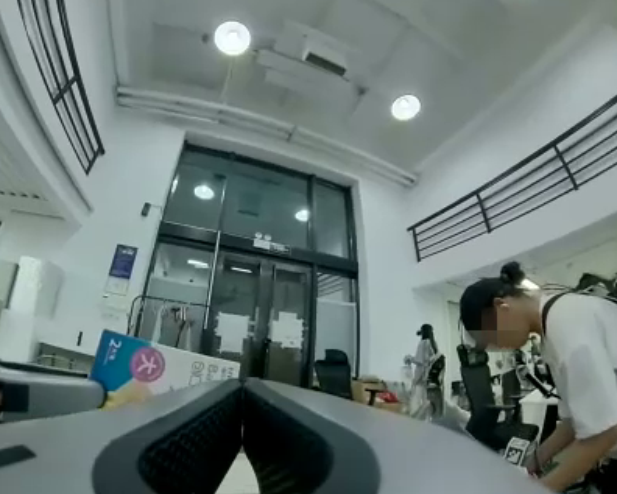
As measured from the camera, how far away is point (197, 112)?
11.165 feet

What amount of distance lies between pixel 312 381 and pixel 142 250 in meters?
3.07

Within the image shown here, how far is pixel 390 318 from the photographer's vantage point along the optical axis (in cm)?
398.0

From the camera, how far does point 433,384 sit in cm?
285.4

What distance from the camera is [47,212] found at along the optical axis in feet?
6.38

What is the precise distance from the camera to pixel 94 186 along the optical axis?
7.972 feet

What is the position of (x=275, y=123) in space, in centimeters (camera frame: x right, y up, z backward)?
(-49.6, 211.8, -383.6)

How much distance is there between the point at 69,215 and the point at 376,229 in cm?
487.7

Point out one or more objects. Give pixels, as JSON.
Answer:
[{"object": "bandage box", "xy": [137, 363]}]

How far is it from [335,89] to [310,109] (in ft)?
3.42

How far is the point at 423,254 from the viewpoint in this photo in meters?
4.63

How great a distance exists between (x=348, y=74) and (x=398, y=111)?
3.684 ft

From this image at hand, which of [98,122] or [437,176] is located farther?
[437,176]

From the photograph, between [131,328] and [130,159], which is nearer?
[131,328]

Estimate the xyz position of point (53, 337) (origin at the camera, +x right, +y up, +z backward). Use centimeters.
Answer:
(-287.7, -102.4, -159.1)

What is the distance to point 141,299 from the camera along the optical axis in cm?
242.6

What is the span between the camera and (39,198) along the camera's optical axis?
190.7cm

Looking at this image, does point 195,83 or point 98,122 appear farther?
point 195,83
